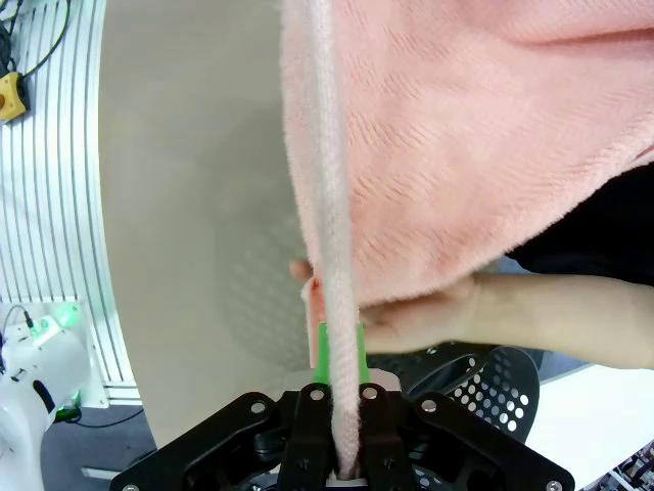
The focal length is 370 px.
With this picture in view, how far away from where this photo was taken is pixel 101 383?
0.627 metres

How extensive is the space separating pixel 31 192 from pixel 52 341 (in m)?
0.281

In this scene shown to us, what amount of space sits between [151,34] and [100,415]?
1.729 metres

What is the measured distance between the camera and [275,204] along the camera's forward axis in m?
0.485

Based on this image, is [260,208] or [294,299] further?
[294,299]

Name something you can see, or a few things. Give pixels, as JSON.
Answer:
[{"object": "towel", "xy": [438, 134]}]

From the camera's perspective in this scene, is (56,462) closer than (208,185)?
No

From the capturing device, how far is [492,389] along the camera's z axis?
497 millimetres

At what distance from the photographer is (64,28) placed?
18.36 inches

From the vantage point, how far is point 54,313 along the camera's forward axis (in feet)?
1.880

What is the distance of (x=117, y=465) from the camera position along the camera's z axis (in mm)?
1518

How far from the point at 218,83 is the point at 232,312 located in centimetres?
31.4

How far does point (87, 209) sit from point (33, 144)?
7.04 inches

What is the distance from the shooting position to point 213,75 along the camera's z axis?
43.0cm

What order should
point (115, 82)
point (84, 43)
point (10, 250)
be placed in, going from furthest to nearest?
point (10, 250)
point (84, 43)
point (115, 82)

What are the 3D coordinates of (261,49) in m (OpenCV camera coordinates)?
(-0.089, -0.268, 0.433)

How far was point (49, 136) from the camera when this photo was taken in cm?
51.3

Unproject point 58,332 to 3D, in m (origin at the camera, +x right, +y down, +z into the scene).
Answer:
(-0.514, 0.154, 0.560)
